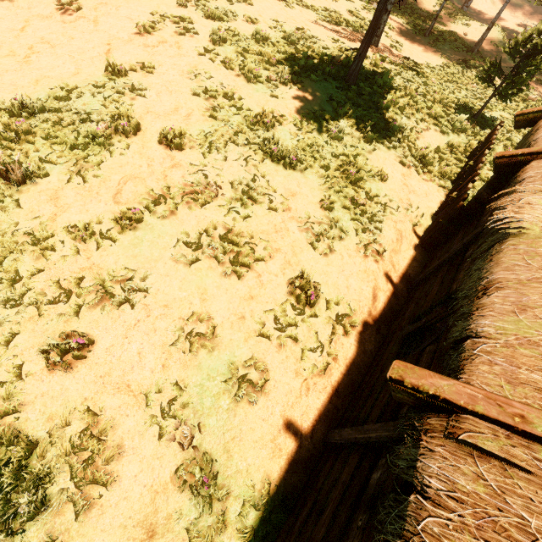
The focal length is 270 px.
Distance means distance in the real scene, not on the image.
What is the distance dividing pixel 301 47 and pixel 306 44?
1.22ft

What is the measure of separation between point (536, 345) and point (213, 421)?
3.91 metres

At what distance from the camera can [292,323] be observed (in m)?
5.16

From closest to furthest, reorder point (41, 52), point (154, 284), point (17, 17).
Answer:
point (154, 284) → point (41, 52) → point (17, 17)

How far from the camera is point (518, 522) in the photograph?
49.3 inches

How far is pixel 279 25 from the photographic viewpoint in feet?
36.6

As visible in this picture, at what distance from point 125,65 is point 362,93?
770cm

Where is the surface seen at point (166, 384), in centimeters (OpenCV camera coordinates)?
(-159, 172, 412)

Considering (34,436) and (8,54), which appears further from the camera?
(8,54)

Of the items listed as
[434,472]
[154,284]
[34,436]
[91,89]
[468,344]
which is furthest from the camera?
[91,89]

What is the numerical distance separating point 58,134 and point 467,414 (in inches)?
333

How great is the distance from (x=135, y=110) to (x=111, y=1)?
21.0ft

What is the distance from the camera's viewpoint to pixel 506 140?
10.6 metres

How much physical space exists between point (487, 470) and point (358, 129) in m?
9.29

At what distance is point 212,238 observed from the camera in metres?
5.56

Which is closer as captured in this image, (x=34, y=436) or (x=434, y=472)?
(x=434, y=472)

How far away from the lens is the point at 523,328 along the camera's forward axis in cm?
195

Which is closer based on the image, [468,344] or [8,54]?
[468,344]

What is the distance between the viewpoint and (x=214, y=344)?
15.1 ft

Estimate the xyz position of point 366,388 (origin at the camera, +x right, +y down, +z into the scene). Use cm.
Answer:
(165, 203, 470)

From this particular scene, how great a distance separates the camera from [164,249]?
17.1 feet

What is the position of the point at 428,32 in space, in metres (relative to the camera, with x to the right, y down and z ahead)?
(10.55, -16.01, 18.20)

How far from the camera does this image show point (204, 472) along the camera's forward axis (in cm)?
382
